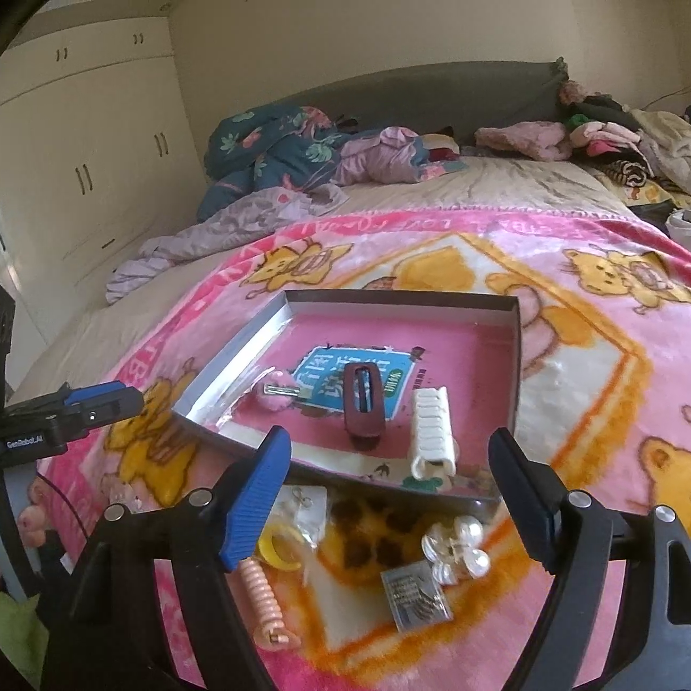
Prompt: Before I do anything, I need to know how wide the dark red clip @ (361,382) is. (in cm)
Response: 3.2

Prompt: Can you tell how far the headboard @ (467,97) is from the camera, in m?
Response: 1.436

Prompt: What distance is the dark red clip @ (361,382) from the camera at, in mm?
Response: 280

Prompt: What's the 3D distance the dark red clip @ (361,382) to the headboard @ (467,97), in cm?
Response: 194.6

